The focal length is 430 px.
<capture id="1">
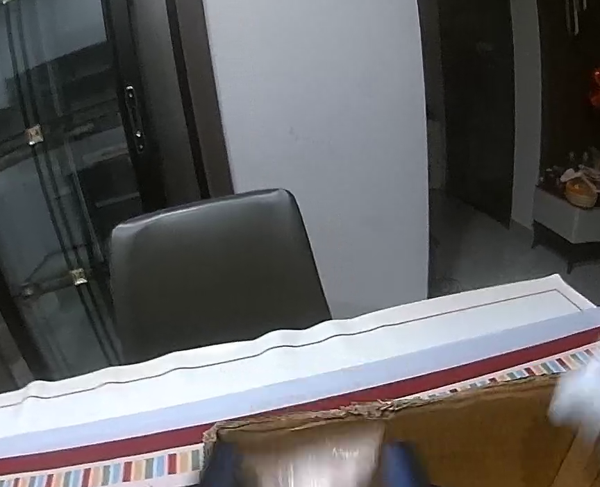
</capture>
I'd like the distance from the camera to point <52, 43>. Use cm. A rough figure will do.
about 105 centimeters
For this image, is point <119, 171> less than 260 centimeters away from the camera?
yes
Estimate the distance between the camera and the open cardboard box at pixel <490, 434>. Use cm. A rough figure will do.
about 21 centimeters
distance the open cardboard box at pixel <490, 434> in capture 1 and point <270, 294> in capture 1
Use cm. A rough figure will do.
about 59 centimeters
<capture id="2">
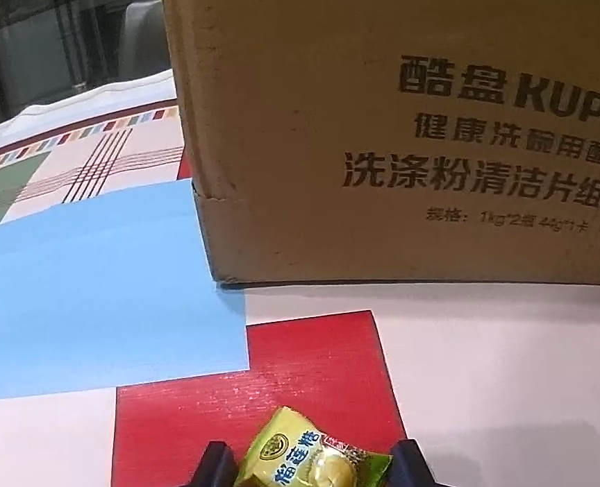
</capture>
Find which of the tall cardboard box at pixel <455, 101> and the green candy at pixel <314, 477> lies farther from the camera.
the tall cardboard box
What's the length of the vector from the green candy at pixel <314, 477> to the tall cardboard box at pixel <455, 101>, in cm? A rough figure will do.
about 12 centimeters
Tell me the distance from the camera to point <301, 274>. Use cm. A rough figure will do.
about 17 centimeters
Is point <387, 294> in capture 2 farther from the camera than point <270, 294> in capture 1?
no
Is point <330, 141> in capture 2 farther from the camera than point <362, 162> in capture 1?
no
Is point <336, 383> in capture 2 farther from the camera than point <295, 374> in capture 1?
no
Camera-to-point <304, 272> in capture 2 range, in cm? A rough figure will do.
about 17 centimeters
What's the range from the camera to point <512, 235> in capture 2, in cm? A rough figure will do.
about 15 centimeters
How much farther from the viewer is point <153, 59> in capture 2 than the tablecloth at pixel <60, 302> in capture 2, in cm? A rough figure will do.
about 55 centimeters
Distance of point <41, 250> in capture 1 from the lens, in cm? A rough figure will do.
about 128 centimeters
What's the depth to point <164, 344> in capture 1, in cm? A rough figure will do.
about 75 centimeters
